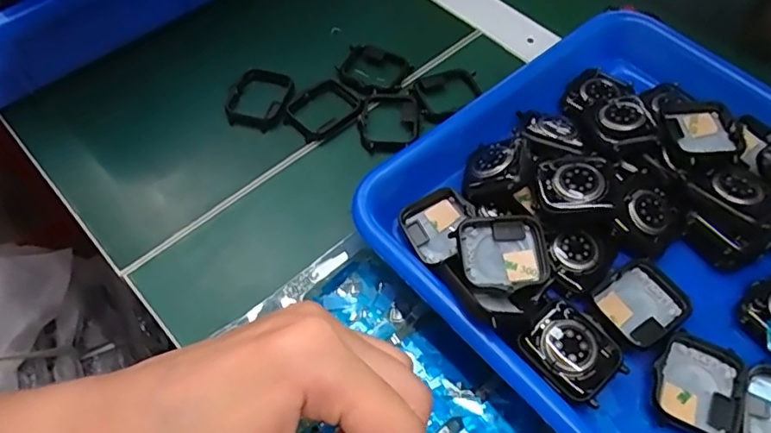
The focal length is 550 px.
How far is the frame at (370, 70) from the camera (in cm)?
37.6
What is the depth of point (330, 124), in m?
0.35
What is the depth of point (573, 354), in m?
0.24
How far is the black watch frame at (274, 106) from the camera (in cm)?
36.3
